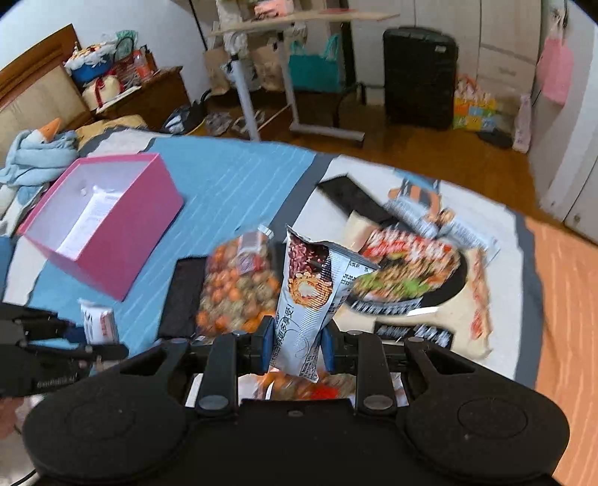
<question>The noodle packet at (406, 276) and the white foil snack packet at (318, 295): distance? Report lengths in inches.</question>
<answer>6.6</answer>
<question>Measure how much further back the white foil snack packet at (318, 295) is relative to the spot at pixel (207, 354). Report lengths in inches.</question>
<answer>1.1</answer>
<question>Tell me if the noodle packet at (406, 276) is farther away than the spot at pixel (200, 111). True or false?</question>
<answer>False</answer>
<question>Depth to the spot at pixel (252, 316), please. Report lengths in inches.</question>
<answer>10.3</answer>
<question>depth of the spot at pixel (467, 182)
Report lengths in inches.</question>
<answer>38.1</answer>
<question>Under 26 in from the camera, the spot at pixel (305, 102)? True or false?</question>
<answer>False</answer>
<question>What is the depth value of the spot at pixel (422, 57)? Report lengths in inches.</question>
<answer>36.2</answer>
<question>Looking at this photo, what's the depth of the spot at pixel (475, 259)? Report lengths in inches.</question>
<answer>9.5</answer>
